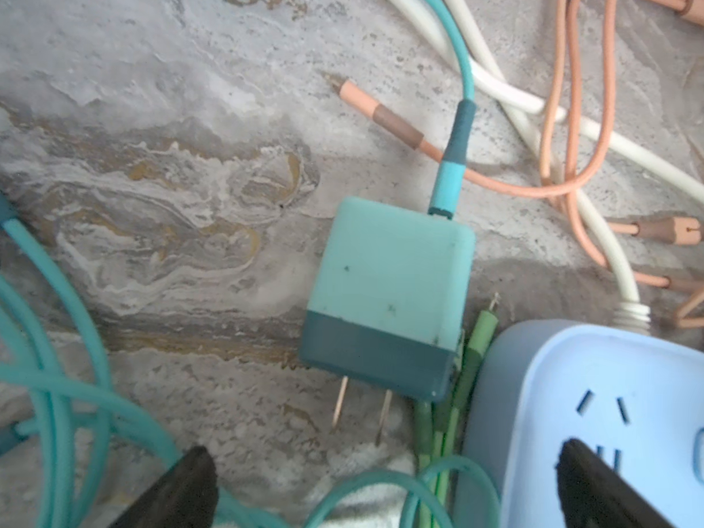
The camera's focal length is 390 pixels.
> The teal plug at 388,293 doesn't move. Which way, right or left, does the blue socket at 639,384 need to travel in the image to reach it?
Left
> Is the blue socket at 639,384 located up or down from the teal plug at 388,293, as seen in the picture?
Down
> Does a 0.01 m forward stroke of the gripper leave the fingertips short of the blue socket at 639,384?
Yes
